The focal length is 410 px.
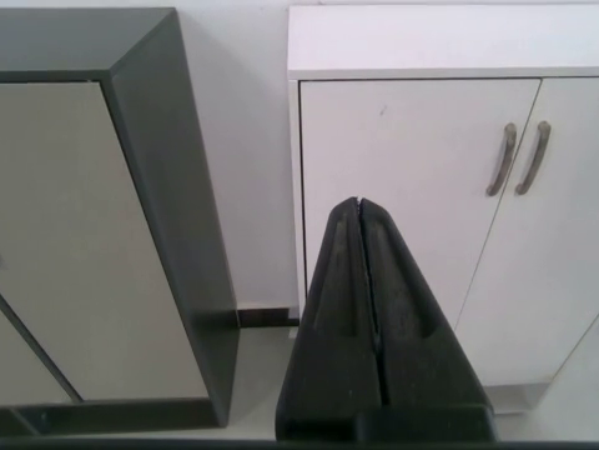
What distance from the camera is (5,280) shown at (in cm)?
55.7

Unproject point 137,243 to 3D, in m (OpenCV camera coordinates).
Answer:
(-0.193, 0.022, 0.507)

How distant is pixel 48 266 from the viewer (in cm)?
53.7

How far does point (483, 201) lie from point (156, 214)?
0.383 meters

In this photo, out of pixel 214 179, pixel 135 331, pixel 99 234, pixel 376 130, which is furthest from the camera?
pixel 214 179

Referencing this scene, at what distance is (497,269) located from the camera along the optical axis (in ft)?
1.804

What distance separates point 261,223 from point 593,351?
83.6 centimetres

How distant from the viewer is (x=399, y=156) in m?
0.433

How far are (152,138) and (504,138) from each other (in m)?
0.388

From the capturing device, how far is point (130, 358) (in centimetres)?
67.4

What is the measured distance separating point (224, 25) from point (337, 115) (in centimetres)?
31.1

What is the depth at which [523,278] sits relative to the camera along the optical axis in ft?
1.841

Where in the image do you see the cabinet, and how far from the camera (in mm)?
[452,213], 487 mm

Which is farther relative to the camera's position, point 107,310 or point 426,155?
point 107,310

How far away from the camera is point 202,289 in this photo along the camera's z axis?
2.291 ft

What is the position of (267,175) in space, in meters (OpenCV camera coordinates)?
(-0.058, -0.091, 0.767)

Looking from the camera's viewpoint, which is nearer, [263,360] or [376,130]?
[376,130]

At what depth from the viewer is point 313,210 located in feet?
1.568
